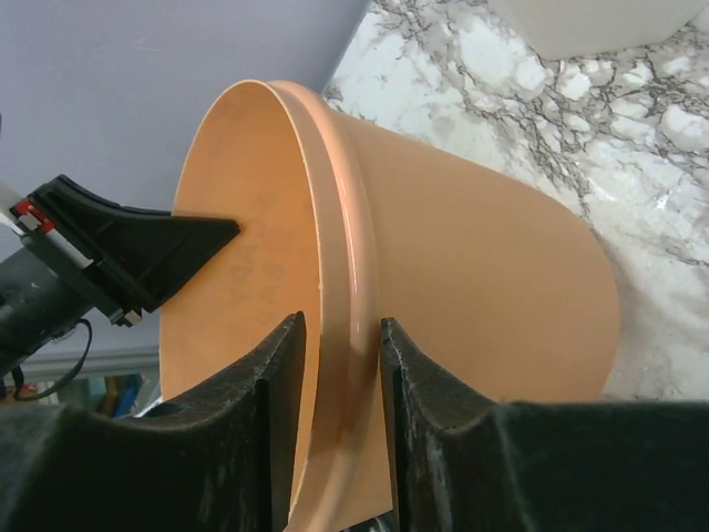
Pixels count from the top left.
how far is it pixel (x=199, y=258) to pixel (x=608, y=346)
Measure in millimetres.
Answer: 279 mm.
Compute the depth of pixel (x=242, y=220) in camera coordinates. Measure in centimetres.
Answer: 31.5 cm.
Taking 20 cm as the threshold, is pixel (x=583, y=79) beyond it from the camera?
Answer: Yes.
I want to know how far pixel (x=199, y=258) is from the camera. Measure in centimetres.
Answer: 30.9 cm.
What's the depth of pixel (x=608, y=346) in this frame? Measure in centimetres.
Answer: 27.0 cm.
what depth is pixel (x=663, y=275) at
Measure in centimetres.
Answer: 30.8 cm.
